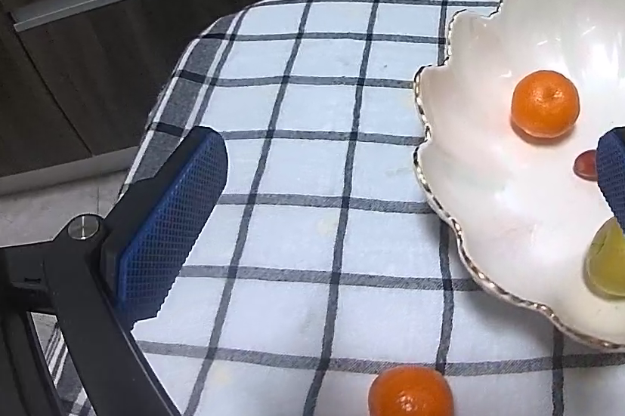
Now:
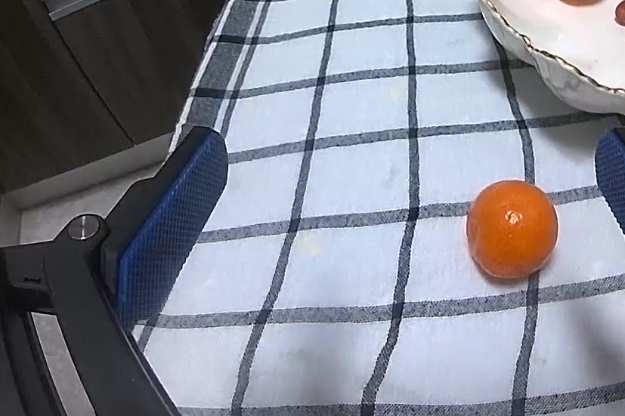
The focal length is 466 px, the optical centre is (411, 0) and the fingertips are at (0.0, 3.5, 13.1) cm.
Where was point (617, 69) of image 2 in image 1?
[561, 236]
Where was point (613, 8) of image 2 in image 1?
[573, 156]
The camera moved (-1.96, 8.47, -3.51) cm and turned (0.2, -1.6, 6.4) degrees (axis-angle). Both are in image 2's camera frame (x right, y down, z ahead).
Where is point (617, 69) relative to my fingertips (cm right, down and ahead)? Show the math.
Same point in image 1: (561, 236)
Lens distortion: too large to triangulate
Depth ~ 27.3 cm
Right of the camera ~ 13.1 cm
Down from the camera ~ 4.4 cm
From the fingertips = (right, down, depth) - fingertips = (13.1, 4.4, 27.3) - (0.0, 3.5, 13.1) = (13.1, 0.9, 14.2) cm
Between the fingers? no
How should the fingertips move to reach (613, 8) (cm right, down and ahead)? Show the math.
Same point in image 1: (573, 156)
Lens distortion: too large to triangulate
Depth ~ 32.1 cm
Right of the camera ~ 14.9 cm
Down from the camera ~ 0.6 cm
From the fingertips = (right, down, depth) - fingertips = (14.9, 0.6, 32.1) - (0.0, 3.5, 13.1) = (14.9, -2.9, 19.0) cm
Between the fingers? no
